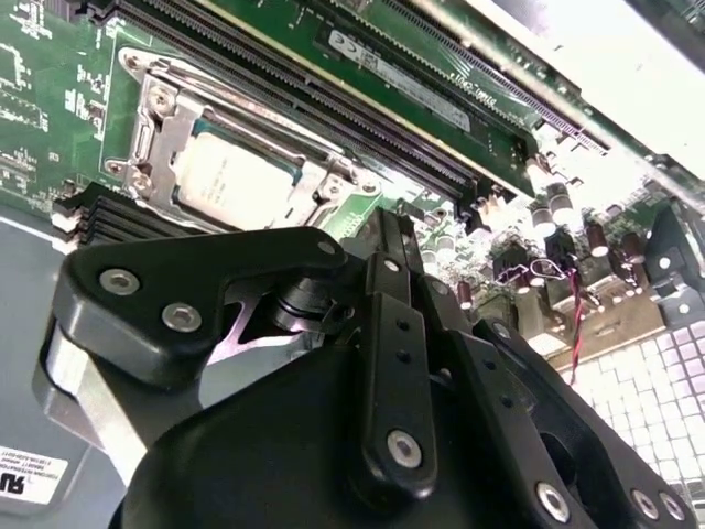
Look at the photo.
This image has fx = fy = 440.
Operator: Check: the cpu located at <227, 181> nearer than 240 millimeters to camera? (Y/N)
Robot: Y
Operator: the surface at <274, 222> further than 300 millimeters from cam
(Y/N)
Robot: N
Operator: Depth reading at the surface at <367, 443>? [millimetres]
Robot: 61 millimeters
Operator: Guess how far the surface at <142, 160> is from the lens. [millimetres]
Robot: 173 millimeters
